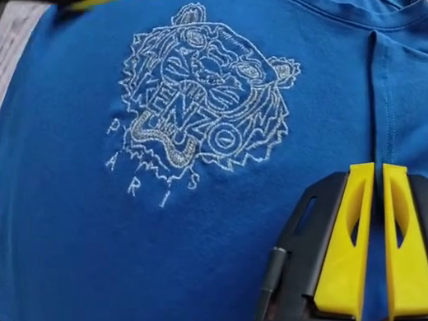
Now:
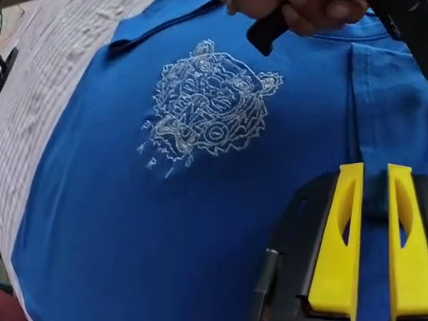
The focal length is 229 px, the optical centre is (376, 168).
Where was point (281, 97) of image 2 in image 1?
[300, 91]
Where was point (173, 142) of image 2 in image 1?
[162, 154]
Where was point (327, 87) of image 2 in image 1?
[351, 84]
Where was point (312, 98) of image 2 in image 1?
[336, 96]
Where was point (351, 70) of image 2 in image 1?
[371, 62]
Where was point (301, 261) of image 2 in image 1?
on the gripper
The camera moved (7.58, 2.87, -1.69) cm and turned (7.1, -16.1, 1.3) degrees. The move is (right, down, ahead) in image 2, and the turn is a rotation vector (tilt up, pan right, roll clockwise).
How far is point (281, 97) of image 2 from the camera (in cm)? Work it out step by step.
Same point in image 1: (300, 91)
Lens distortion: too large to triangulate
Depth ≈ 18.8 cm
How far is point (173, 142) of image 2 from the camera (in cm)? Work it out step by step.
Same point in image 1: (162, 154)
Lens distortion: too large to triangulate
Depth ≈ 14.5 cm
